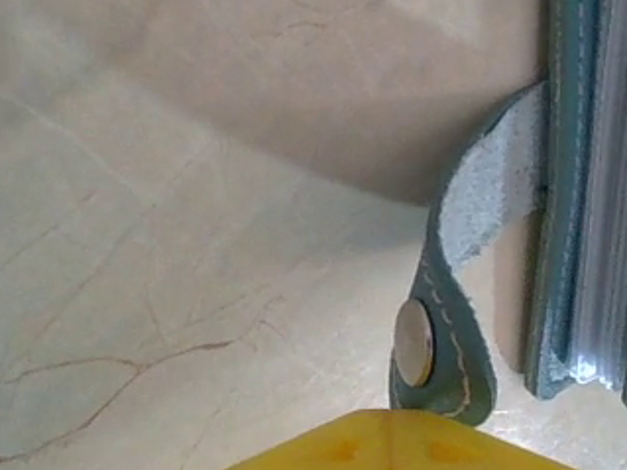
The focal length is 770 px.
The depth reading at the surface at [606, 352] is 13.0 centimetres.
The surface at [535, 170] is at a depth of 11.7 centimetres.
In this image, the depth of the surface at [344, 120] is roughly 9.9 centimetres.
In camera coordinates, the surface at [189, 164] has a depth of 9.1 centimetres.
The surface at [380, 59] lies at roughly 9.7 centimetres from the camera.
